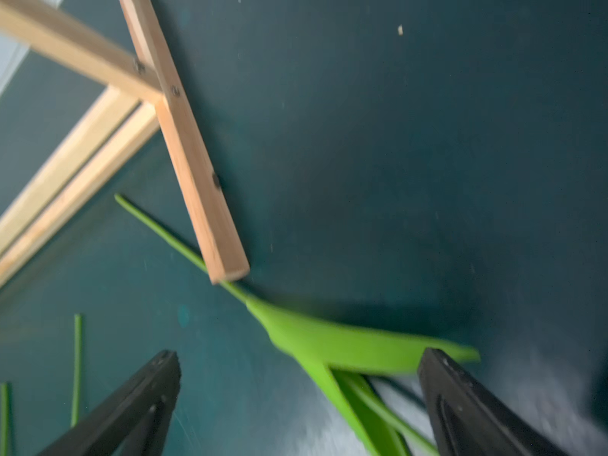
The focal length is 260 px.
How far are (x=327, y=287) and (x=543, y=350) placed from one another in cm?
9.1

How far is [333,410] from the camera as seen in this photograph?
137 millimetres

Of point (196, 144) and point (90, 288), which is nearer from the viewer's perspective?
point (196, 144)

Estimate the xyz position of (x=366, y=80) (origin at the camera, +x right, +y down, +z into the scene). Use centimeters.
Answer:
(3.5, -7.7, 14.2)

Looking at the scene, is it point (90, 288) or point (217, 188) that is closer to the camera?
point (217, 188)

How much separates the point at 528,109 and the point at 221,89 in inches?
7.00

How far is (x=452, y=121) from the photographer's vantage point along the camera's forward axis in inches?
4.90

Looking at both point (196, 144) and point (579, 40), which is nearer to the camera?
point (579, 40)

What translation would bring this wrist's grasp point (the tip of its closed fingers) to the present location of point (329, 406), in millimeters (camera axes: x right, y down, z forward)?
(16, 40, 42)

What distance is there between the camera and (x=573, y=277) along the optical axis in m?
0.104

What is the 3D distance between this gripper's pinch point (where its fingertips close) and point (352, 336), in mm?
34

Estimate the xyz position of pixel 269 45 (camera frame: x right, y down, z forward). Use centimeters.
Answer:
(-2.4, -11.5, 16.9)

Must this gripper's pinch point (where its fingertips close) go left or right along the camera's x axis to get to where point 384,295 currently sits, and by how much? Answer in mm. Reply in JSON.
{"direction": "right", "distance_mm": 43}

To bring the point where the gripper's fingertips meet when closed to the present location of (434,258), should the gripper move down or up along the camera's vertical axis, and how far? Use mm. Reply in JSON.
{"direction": "up", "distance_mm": 35}

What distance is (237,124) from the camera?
0.572ft

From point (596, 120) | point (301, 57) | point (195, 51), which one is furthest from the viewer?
point (195, 51)

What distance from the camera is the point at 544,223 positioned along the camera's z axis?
0.109 m

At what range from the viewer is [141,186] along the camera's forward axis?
21.4 cm

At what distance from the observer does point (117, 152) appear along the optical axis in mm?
215

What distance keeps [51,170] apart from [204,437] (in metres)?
0.236

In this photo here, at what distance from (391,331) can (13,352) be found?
41.8 cm

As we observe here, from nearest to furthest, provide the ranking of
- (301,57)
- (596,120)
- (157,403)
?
1. (157,403)
2. (596,120)
3. (301,57)

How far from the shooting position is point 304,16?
16.0 cm

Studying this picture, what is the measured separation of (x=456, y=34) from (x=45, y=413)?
44.1 centimetres

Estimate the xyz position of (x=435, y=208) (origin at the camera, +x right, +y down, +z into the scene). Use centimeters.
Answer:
(6.3, -0.9, 12.5)

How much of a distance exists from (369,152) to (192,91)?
0.148m

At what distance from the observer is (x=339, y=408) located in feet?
0.391
